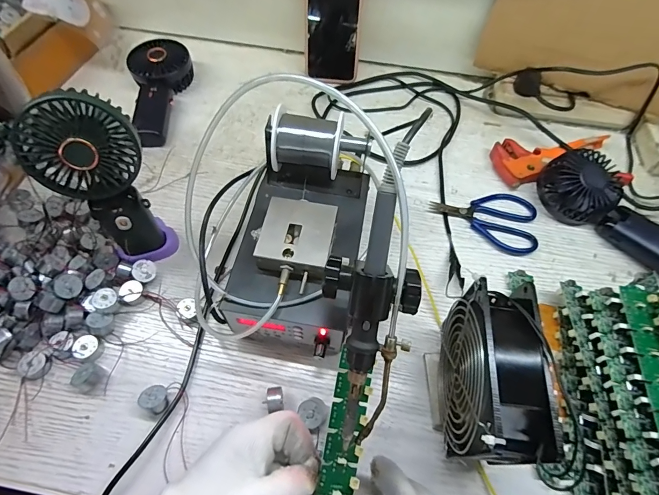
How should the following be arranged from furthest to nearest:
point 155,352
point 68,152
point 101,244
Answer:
point 101,244, point 155,352, point 68,152

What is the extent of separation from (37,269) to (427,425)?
0.406 m

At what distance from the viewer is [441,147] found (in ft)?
1.662

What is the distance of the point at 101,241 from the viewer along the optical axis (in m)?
0.409

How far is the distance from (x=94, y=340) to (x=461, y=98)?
0.565m

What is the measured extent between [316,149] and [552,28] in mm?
382

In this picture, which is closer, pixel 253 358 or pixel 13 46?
pixel 253 358

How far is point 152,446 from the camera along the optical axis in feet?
1.068

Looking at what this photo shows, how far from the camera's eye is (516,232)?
442 millimetres

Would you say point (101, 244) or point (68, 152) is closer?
point (68, 152)

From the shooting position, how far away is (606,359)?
0.334 metres

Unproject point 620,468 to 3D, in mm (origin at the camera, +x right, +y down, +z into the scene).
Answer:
(233, 177, 300)

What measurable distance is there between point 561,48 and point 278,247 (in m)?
0.469

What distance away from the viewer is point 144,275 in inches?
15.51

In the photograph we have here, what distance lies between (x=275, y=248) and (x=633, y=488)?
33.9 cm

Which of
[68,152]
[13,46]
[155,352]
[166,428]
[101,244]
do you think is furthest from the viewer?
[13,46]

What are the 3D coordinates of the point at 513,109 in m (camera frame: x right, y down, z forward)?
(0.258, -0.194, 0.526)

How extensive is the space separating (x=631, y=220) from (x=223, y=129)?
1.706ft

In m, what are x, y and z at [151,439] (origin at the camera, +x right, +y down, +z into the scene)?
(-0.155, 0.166, 0.325)

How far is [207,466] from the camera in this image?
261 mm

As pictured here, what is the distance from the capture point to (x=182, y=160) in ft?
1.616

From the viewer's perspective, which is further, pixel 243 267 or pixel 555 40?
pixel 555 40

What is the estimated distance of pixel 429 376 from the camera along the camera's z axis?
0.355 m
